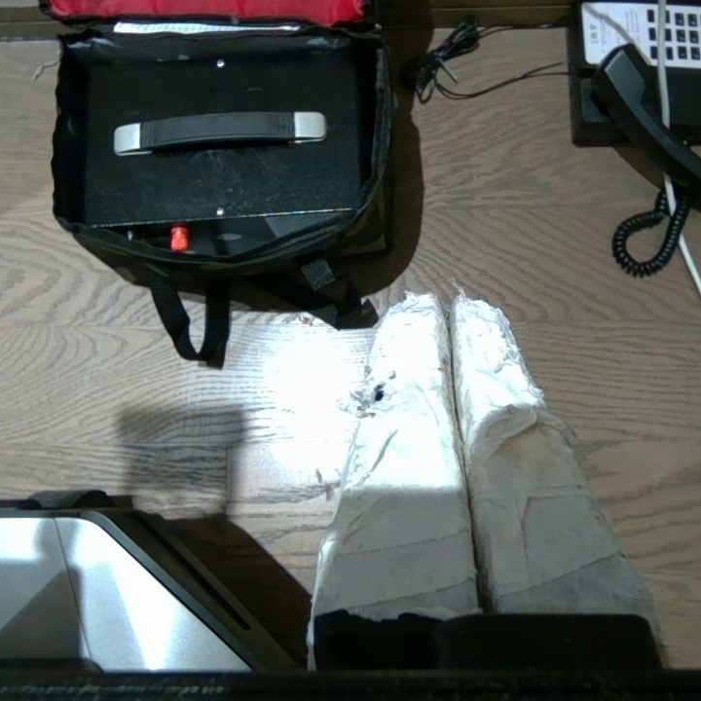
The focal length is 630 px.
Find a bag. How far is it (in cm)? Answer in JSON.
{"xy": [83, 228], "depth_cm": 56.5}
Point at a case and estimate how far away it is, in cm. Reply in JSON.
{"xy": [223, 181], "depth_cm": 58.3}
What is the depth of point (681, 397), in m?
0.684
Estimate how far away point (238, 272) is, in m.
0.607
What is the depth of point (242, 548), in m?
0.674
